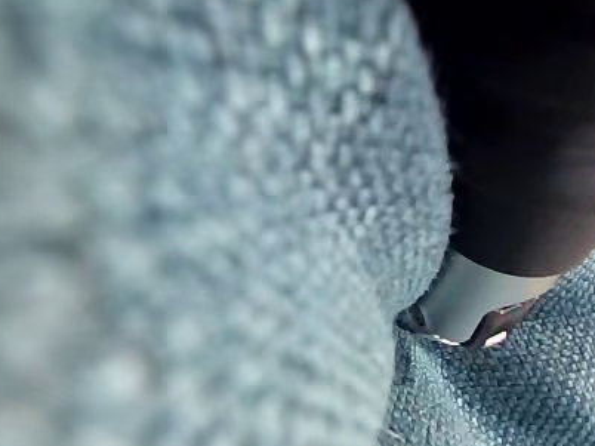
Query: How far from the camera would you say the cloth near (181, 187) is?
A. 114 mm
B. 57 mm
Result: B. 57 mm
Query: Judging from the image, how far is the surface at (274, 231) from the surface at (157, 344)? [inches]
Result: 0.8 in
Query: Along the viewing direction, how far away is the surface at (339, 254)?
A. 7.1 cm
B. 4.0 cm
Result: A. 7.1 cm
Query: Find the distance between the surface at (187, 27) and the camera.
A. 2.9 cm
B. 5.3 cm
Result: B. 5.3 cm
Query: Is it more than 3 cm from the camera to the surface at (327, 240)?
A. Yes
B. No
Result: A. Yes
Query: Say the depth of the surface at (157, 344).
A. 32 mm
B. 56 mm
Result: B. 56 mm
